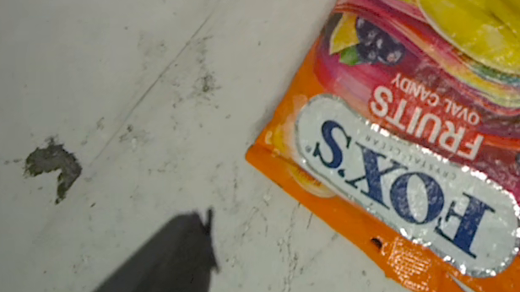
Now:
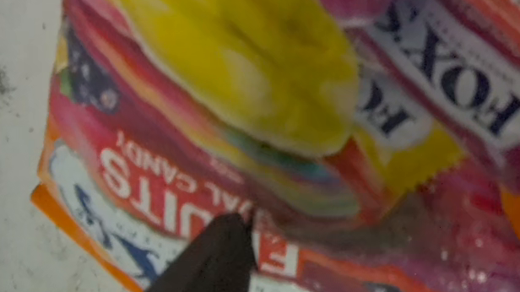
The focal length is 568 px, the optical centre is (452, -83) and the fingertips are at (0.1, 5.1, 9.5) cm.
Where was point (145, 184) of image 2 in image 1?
[403, 104]
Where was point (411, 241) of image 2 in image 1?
out of view
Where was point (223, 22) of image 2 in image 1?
[486, 12]
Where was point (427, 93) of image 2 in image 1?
out of view
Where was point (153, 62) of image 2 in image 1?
[437, 32]
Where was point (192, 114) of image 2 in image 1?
[455, 58]
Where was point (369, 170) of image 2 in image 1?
out of view
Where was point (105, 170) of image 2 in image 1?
[373, 100]
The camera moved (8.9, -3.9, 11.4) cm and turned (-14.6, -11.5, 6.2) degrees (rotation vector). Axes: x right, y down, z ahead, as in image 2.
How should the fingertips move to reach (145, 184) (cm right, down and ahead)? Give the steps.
Match in image 1: (403, 104)
Lens distortion: small
Corrected for the turn = (403, 104) rotated by (14.6, 11.5, -6.2) degrees = (529, -49)
Disparity in x = 529 - 145 = 384 px
Pixels from centre = 529 - 452 = 77 px
Depth = (focal length × move right - pixels from centre × move ahead) / disparity = (568 × 8.9 - 77 × 11.4) / 384 = (5055.2 - 877.8) / 384 = 4177.4 / 384 = 10.9 cm
Right of the camera ≈ -5.9 cm
Down from the camera ≈ 4.8 cm
From the fingertips = (right, down, depth) - fingertips = (-5.9, 4.8, 10.9) - (0.1, 5.1, 9.5) = (-6.0, -0.3, 1.4) cm
Would the fingertips close on that exact spot? no
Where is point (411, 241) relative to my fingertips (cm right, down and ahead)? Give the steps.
Match in image 1: out of view, so can't triangulate
Depth by eye ≈ 8.9 cm
Right of the camera ≈ -0.6 cm
Down from the camera ≈ 4.7 cm
From the fingertips = (right, down, depth) - fingertips = (-0.6, 4.7, 8.9) - (0.1, 5.1, 9.5) = (-0.7, -0.4, -0.6) cm
Would the fingertips close on that exact spot? yes
